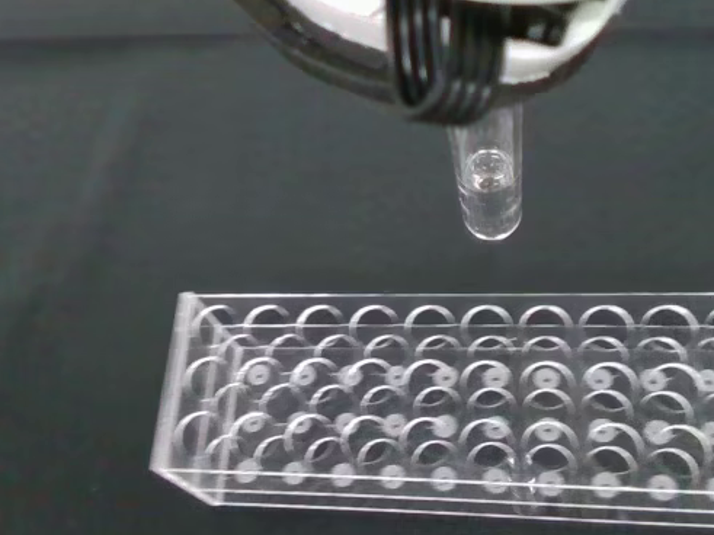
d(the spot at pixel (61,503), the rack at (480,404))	21.3 cm.
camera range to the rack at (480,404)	42.3 cm.
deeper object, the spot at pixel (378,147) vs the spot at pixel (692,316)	The spot at pixel (378,147).
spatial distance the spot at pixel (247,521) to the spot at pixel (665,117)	29.9 cm.
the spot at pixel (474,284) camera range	45.4 cm.
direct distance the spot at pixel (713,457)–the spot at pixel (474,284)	13.5 cm.
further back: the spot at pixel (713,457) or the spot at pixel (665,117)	The spot at pixel (665,117).
